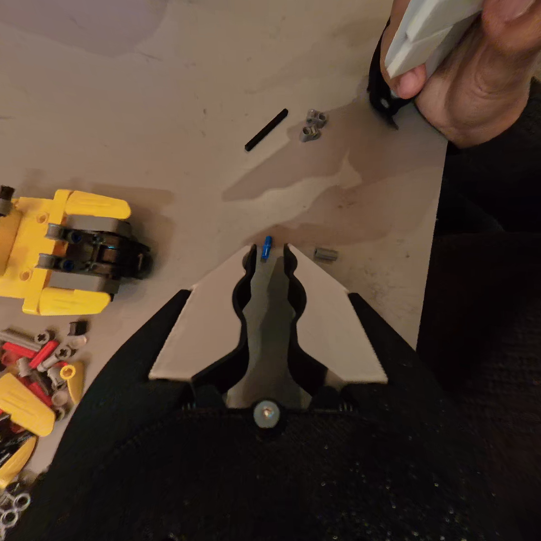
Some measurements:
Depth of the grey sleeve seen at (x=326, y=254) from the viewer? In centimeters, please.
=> Roughly 16.4 cm
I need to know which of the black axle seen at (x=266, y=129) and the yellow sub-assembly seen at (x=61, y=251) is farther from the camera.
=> The black axle
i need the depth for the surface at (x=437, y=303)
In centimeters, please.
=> Roughly 18.0 cm
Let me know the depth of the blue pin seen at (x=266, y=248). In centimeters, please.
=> Roughly 15.7 cm
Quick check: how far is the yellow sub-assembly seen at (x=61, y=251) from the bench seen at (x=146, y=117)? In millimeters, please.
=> Roughly 107 mm
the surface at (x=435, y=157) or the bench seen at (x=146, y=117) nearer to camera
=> The bench seen at (x=146, y=117)
